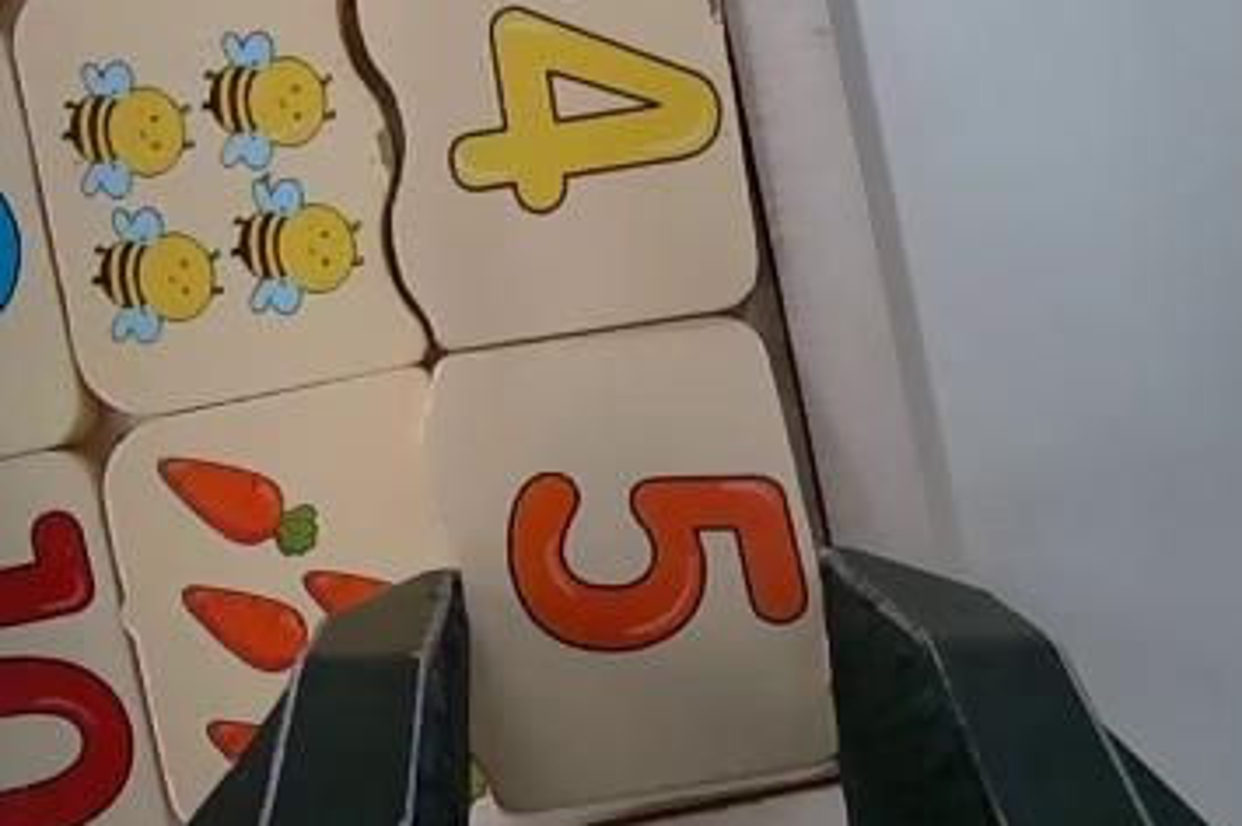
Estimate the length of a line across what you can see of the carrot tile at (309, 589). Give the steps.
True span: about 2.7 cm
Edges: (126, 628), (451, 560)
Span in the image = sqrt((451 - 126)^2 + (628 - 560)^2) = 332 px
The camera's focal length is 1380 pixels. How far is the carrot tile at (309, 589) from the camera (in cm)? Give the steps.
Distance = focal length * true span / span in the image = 1380 * 2.7 / 332 = 11.2 cm
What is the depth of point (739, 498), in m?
0.10
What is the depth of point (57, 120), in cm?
10.8
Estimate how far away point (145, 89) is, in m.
0.11
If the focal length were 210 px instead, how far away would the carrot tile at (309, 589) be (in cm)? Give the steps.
Distance = focal length * true span / span in the image = 210 * 2.7 / 332 = 1.7 cm
